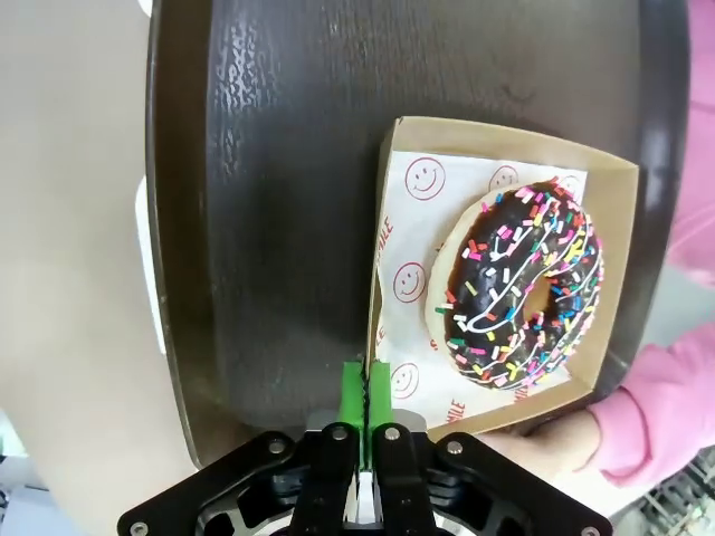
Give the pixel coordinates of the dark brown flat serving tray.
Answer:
(268, 200)

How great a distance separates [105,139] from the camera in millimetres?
290

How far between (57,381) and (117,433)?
97 millimetres

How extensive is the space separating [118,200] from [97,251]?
0.06m

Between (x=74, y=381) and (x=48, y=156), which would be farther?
(x=74, y=381)

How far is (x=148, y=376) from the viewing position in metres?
0.38

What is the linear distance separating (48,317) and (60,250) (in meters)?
0.08

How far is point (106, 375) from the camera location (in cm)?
36.9

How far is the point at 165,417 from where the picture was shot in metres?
0.41

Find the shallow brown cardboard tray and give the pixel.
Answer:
(503, 132)

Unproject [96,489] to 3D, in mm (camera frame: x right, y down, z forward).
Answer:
(-360, 294, 419)

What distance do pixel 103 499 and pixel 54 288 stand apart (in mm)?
328

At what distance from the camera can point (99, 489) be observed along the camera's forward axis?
420mm

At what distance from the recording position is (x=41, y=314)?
32.4 centimetres

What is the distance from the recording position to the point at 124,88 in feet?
0.92

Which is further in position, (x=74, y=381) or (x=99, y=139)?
(x=74, y=381)

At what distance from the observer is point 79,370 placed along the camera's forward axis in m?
0.36

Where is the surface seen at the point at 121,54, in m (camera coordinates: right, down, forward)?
(-0.203, -0.191, 0.267)
